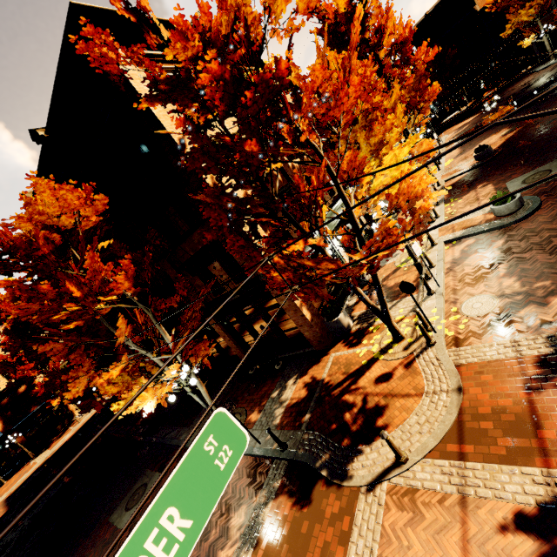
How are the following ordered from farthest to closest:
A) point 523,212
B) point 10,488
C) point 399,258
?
point 10,488, point 399,258, point 523,212

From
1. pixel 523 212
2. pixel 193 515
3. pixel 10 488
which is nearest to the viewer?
pixel 193 515

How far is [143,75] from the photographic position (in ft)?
31.2

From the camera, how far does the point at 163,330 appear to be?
9.95m

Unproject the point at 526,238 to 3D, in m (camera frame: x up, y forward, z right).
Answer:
(1.41, 9.73, 8.65)

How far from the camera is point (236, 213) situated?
7.71 metres

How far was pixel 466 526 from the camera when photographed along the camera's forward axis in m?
4.70

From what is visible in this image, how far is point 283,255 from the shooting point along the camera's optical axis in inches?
362

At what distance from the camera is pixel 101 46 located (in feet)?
18.7

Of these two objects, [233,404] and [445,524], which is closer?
[445,524]

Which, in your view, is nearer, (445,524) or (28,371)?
(445,524)

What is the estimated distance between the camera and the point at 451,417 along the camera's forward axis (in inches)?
247

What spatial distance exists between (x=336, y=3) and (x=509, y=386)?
2521cm

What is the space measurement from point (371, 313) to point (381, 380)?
3801 millimetres

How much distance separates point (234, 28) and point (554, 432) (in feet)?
34.5

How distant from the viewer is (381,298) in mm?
8789

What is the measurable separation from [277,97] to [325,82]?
8140 mm

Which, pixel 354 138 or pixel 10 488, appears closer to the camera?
pixel 354 138

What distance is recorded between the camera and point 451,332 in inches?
328

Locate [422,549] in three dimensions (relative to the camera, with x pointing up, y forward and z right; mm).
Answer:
(-4681, 4809, 2487)

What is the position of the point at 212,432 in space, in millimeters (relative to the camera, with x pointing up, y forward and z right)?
(-1326, 2391, -564)

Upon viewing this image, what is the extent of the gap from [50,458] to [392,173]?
1462 inches

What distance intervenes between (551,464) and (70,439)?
3711cm
